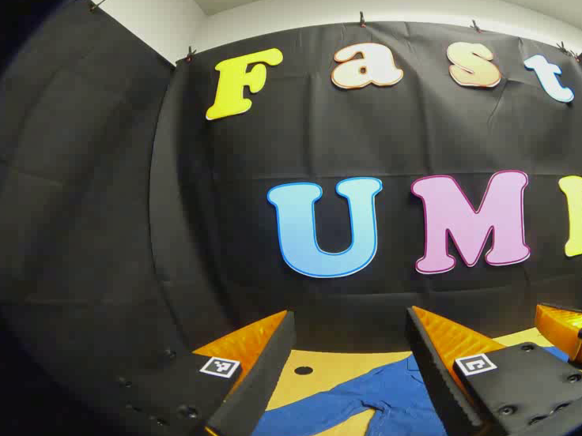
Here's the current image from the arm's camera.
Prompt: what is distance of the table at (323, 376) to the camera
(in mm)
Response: 575 mm

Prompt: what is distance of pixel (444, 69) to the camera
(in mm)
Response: 581 mm

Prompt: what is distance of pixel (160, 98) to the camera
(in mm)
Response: 837 mm

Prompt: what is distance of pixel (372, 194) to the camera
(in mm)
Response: 670 mm

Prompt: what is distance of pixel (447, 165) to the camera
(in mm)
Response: 593 mm

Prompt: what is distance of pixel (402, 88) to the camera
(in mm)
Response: 639 mm

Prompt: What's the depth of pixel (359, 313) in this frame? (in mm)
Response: 688 mm

